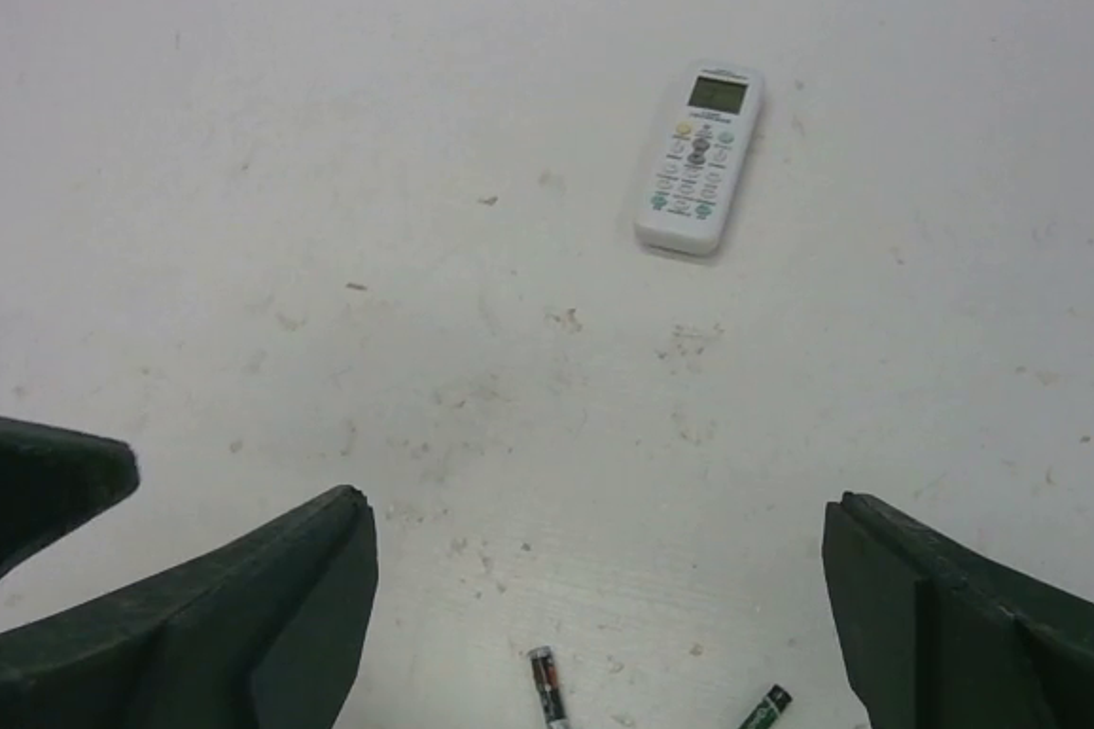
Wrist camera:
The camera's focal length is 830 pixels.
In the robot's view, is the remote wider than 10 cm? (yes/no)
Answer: no
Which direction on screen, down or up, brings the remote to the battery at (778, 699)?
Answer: down
